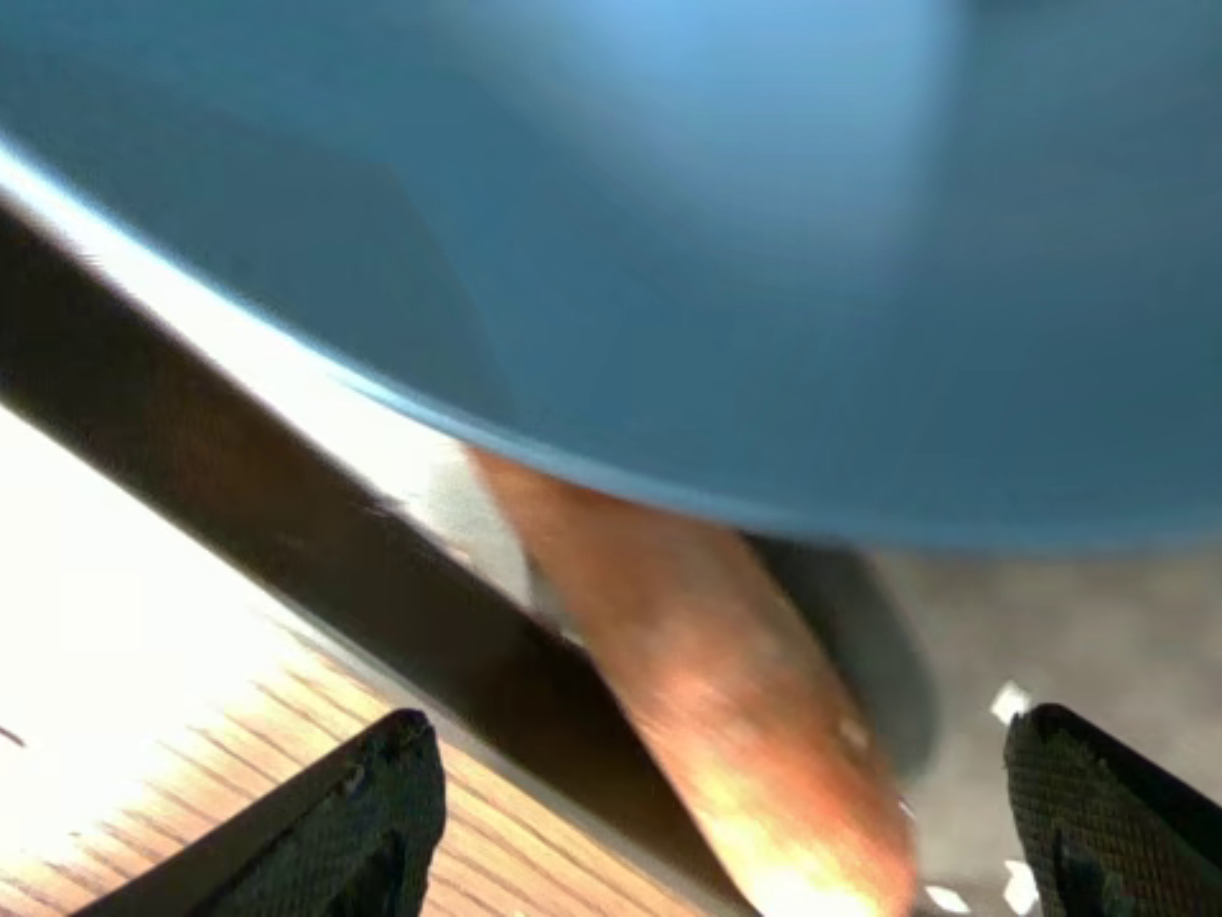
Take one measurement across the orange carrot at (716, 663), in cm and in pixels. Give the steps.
Real span ≈ 2.5 cm
Edge pixels: (627, 720), (795, 614)
Span in pixels = √((795 - 627)² + (720 - 614)²) = 199 px
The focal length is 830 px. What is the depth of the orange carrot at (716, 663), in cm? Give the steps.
Distance from the camera = focal length × real span / span in pixels = 830 × 2.5 / 199 = 10.4 cm
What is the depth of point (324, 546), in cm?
10.3
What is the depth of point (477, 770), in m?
0.132
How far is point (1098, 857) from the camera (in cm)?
6.7
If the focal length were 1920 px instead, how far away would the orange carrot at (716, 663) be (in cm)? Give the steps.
Distance from the camera = focal length × real span / span in pixels = 1920 × 2.5 / 199 = 24.1 cm
